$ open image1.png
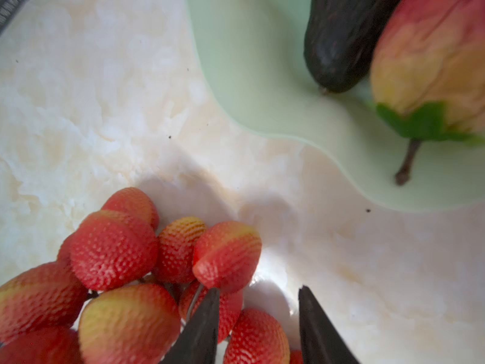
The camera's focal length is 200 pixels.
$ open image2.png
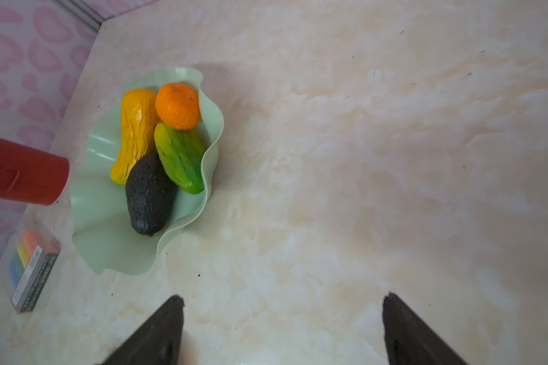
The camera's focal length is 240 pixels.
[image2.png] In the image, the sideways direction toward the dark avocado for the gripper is left.
